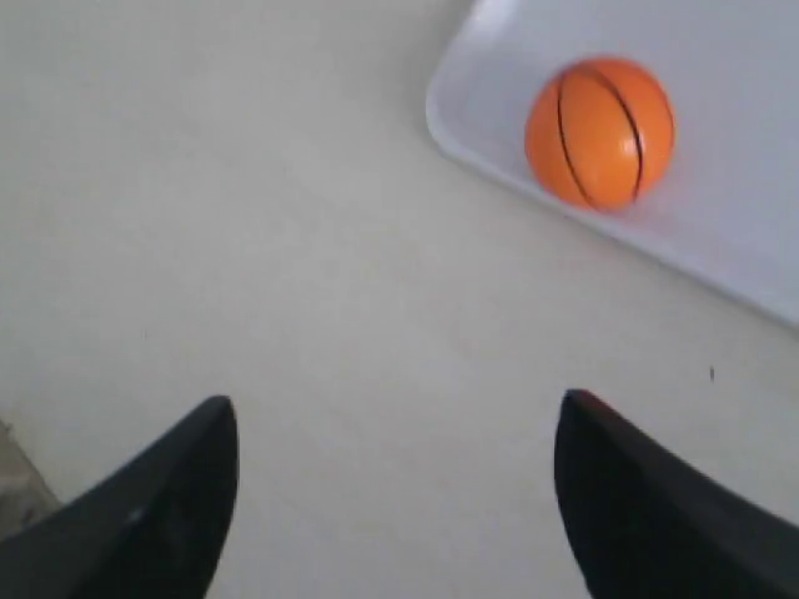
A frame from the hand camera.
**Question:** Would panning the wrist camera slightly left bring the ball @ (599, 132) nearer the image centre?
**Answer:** No

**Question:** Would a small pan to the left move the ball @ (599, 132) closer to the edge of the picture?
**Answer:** Yes

